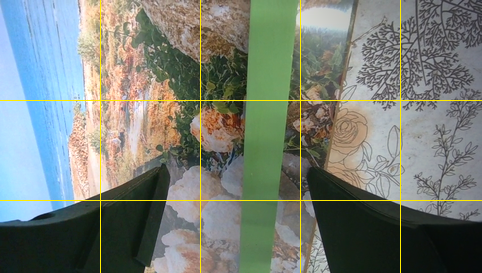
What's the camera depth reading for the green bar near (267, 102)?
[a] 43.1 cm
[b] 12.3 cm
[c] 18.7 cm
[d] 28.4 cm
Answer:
b
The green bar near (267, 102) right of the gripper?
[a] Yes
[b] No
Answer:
a
